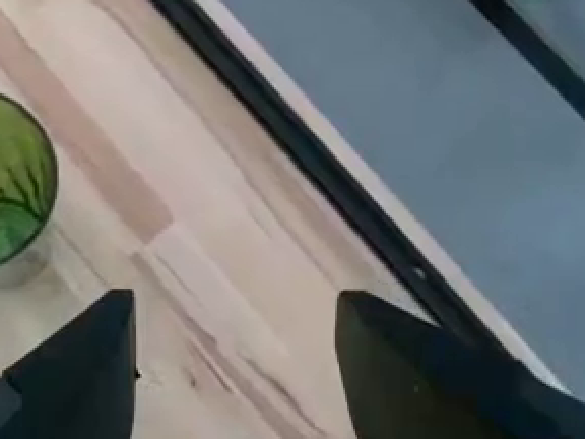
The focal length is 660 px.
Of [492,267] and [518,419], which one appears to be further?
[492,267]

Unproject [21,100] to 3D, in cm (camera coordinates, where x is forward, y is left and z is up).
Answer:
(45.2, 19.6, 8.6)

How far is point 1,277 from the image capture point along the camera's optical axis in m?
0.420

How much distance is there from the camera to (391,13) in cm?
157.7

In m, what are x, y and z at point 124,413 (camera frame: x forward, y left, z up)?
(0.091, 0.024, -0.027)

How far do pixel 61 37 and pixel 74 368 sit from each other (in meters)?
0.453

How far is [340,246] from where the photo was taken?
496 mm

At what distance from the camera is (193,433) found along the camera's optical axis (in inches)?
17.10

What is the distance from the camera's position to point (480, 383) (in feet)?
0.252

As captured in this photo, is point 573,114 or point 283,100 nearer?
point 283,100

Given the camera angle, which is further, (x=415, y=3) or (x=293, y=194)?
(x=415, y=3)

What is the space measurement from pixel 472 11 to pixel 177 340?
1411 millimetres

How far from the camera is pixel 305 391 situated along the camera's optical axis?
463 millimetres

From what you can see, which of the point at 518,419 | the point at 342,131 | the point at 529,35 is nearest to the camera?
the point at 518,419

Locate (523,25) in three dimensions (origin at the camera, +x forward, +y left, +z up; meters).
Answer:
(1.661, -0.535, 0.461)

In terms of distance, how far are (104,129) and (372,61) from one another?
3.774 feet

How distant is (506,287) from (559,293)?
0.393 feet

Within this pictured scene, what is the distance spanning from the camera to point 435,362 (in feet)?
0.269

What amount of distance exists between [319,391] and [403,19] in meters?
1.279

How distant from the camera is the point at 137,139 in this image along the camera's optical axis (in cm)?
47.0

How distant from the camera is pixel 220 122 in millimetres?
492

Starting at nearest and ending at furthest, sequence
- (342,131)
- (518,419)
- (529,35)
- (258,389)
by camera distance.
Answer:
1. (518,419)
2. (258,389)
3. (342,131)
4. (529,35)

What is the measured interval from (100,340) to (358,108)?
1.450 metres
